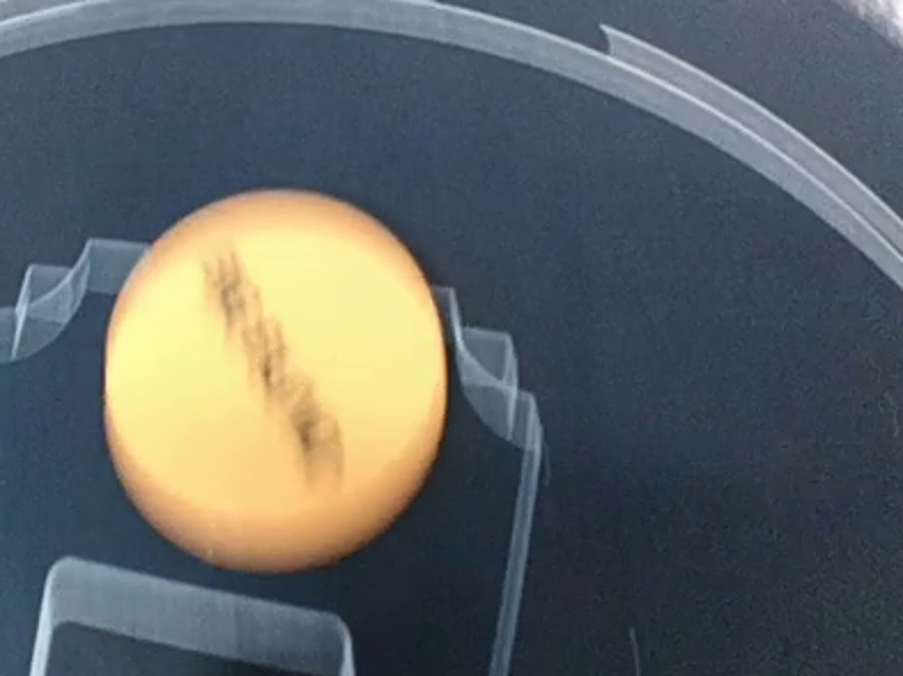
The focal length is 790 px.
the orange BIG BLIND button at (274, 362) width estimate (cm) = 4.9
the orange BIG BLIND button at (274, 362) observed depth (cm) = 11.1
